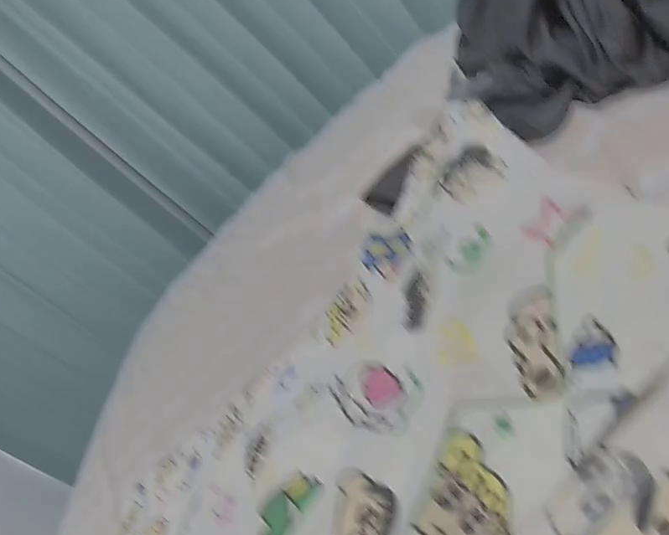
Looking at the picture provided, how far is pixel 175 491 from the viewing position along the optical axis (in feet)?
1.187

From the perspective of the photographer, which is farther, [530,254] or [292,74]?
[292,74]

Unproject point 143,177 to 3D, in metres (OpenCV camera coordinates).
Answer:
(-0.648, -0.324, 1.498)

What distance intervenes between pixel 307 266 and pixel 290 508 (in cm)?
29.3

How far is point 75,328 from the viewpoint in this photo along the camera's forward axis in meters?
1.707

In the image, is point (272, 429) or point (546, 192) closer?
point (546, 192)

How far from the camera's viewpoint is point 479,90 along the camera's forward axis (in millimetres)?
357

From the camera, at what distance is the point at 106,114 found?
140.2 centimetres

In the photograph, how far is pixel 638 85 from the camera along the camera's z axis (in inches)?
9.84

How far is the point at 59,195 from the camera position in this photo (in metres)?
1.491

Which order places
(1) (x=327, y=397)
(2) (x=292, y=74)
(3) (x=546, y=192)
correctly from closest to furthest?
(3) (x=546, y=192) < (1) (x=327, y=397) < (2) (x=292, y=74)

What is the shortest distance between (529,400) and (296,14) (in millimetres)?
1467

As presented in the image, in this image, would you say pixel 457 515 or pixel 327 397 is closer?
pixel 457 515

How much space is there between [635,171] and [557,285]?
4.03 inches

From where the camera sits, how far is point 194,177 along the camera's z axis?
1516 millimetres

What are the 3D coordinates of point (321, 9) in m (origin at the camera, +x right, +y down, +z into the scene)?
(-0.066, -0.803, 1.327)

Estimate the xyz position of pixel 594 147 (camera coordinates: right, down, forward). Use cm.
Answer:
(15.2, -8.1, 23.8)

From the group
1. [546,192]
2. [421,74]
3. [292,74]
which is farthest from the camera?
[292,74]

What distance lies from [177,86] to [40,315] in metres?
1.038

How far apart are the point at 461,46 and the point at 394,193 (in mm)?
214

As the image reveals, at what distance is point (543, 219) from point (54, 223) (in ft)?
5.772

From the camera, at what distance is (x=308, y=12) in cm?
133.0

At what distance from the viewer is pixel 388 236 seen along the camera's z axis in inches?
12.09
